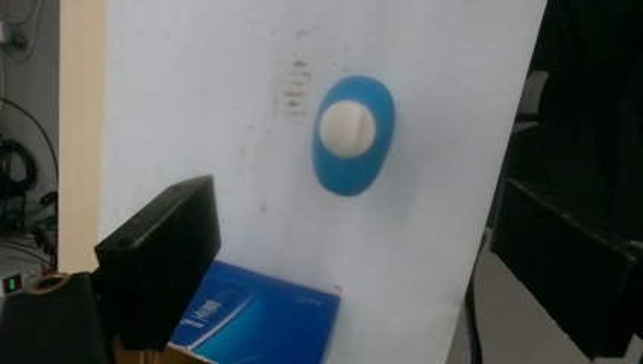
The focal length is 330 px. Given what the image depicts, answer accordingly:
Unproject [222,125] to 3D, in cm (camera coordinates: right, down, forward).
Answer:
(-12.4, -7.1, 41.0)

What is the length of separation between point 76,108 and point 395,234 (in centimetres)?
47.3

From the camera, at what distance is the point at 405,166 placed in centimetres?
37.2

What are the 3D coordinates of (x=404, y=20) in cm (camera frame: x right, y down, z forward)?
(8.7, -17.2, 34.8)

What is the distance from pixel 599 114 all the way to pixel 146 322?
1.839 feet

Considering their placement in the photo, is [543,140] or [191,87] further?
[543,140]

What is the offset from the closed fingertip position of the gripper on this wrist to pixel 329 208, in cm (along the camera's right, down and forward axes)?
(0.0, 2.4, 28.5)

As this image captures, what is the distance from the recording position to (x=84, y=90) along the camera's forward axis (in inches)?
18.02

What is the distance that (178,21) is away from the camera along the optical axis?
400 mm

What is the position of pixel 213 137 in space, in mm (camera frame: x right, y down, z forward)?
(-137, -57, 415)

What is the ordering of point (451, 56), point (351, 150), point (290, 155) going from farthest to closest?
point (290, 155)
point (451, 56)
point (351, 150)

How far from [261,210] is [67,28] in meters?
0.372

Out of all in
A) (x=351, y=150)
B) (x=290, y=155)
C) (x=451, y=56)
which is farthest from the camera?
(x=290, y=155)

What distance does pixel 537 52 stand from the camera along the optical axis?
1.493 ft

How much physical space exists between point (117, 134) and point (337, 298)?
0.364m

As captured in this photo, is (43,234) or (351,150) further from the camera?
(43,234)

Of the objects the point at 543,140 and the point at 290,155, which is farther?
the point at 543,140

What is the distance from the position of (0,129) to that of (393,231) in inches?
66.81

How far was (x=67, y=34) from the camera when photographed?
0.452 m

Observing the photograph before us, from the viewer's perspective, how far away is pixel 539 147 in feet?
1.534

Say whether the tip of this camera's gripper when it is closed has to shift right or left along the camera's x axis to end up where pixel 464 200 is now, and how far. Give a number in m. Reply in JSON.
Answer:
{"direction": "right", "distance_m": 0.149}

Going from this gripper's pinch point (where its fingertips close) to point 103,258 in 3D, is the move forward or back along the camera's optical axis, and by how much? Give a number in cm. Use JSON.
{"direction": "back", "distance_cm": 4.9}

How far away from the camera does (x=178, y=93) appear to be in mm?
415

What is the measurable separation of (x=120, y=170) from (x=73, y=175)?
8.9 centimetres

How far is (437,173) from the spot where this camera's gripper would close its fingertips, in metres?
0.280

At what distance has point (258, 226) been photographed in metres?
0.422

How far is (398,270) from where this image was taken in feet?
1.292
